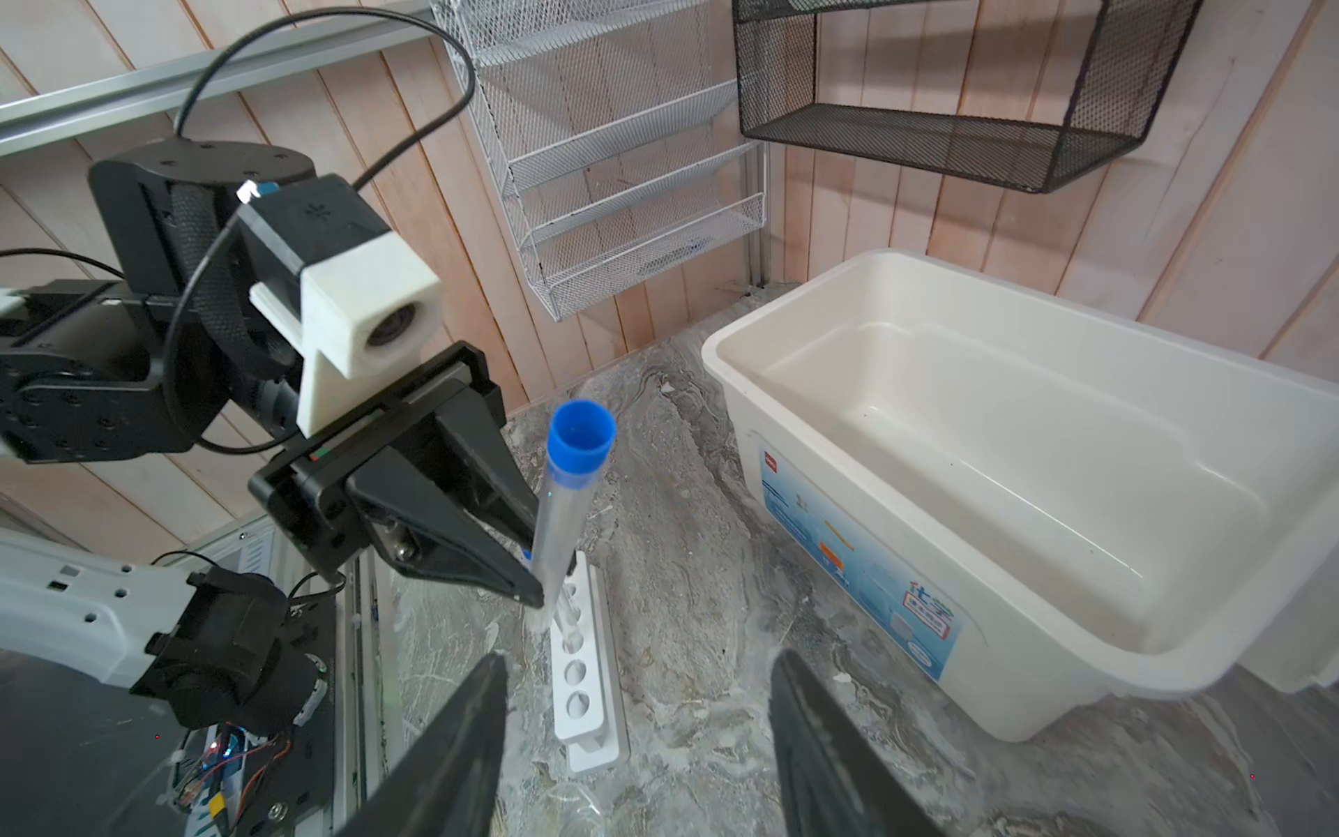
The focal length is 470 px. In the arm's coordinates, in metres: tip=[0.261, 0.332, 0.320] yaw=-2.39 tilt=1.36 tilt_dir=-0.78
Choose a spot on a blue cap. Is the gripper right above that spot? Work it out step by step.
Blue cap: pixel (579, 434)
Going straight down, the gripper lands: below the picture
Gap right in the picture ≈ -0.008 m
Gap up in the picture ≈ 0.044 m
Picture right, in the arm's axes = (cos(yaw), sin(yaw)) = (cos(-2.39), sin(-2.39)) = (-0.731, -0.683)
Picture up, in the arm's axes = (-sin(yaw), cos(yaw)) = (0.683, -0.731)
Move = gap right · picture right + gap up · picture up = -0.008 · (-0.731, -0.683) + 0.044 · (0.683, -0.731) = (0.036, -0.027) m
Target = tip + move = (0.261, 0.332) + (0.036, -0.027) = (0.297, 0.305) m
Distance to move = √(0.036² + (-0.027)²) = 0.045 m
Lined up (within 0.02 m)? 0.045 ≥ 0.02, so no
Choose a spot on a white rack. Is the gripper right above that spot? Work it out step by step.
White rack: pixel (590, 710)
Going straight down, the gripper lands: below the picture
Gap right in the picture ≈ -0.084 m
Gap up in the picture ≈ 0.091 m
Picture right, in the arm's axes = (cos(yaw), sin(yaw)) = (cos(-2.39), sin(-2.39)) = (-0.731, -0.683)
Picture up, in the arm's axes = (-sin(yaw), cos(yaw)) = (0.683, -0.731)
Move = gap right · picture right + gap up · picture up = -0.084 · (-0.731, -0.683) + 0.091 · (0.683, -0.731) = (0.124, -0.009) m
Target = tip + move = (0.261, 0.332) + (0.124, -0.009) = (0.385, 0.323) m
Distance to move = √(0.124² + (-0.009)²) = 0.124 m
Lined up (within 0.02 m)? 0.124 ≥ 0.02, so no
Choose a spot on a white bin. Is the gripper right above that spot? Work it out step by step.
White bin: pixel (905, 579)
Going straight down, the gripper lands: below the picture
Gap right in the picture ≈ 0.138 m
Gap up in the picture ≈ 0.124 m
Picture right, in the arm's axes = (cos(yaw), sin(yaw)) = (cos(-2.39), sin(-2.39)) = (-0.731, -0.683)
Picture up, in the arm's axes = (-sin(yaw), cos(yaw)) = (0.683, -0.731)
Move = gap right · picture right + gap up · picture up = 0.138 · (-0.731, -0.683) + 0.124 · (0.683, -0.731) = (-0.016, -0.185) m
Target = tip + move = (0.261, 0.332) + (-0.016, -0.185) = (0.245, 0.147) m
Distance to move = √((-0.016)² + (-0.185)²) = 0.186 m
Lined up (within 0.02 m)? 0.186 ≥ 0.02, so no
